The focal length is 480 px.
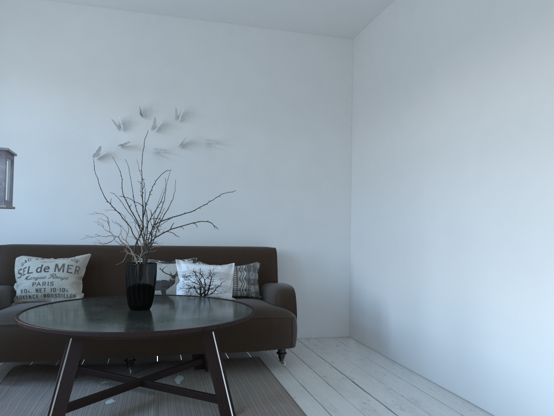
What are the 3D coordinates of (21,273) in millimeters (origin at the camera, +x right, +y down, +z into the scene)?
(-1834, 408, 3442)

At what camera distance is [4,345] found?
2.87 m

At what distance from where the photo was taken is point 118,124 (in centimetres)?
401

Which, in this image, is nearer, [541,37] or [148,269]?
[541,37]

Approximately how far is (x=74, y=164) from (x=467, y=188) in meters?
2.99

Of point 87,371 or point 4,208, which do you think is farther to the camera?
point 87,371

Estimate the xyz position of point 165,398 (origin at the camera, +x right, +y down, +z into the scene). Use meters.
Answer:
(-0.63, 1.04, 2.73)

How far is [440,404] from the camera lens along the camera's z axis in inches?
107

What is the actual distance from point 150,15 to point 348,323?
128 inches

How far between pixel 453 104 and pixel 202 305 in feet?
6.59

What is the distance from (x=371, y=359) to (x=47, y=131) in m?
3.14

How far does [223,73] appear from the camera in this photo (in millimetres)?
4247

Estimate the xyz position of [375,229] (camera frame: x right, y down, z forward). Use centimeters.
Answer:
(83, 10, 401)

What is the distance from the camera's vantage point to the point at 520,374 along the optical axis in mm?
2407

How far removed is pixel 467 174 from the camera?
2.86 metres

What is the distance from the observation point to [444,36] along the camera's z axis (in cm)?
312

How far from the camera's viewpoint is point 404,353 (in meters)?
3.50

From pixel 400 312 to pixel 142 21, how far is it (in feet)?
10.5

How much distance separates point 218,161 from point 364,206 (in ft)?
4.42

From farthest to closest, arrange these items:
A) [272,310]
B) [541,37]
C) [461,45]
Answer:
[272,310] > [461,45] > [541,37]

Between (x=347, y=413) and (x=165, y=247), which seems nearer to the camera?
(x=347, y=413)

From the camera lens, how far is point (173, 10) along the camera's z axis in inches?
159

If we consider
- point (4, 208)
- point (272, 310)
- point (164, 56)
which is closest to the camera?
point (4, 208)
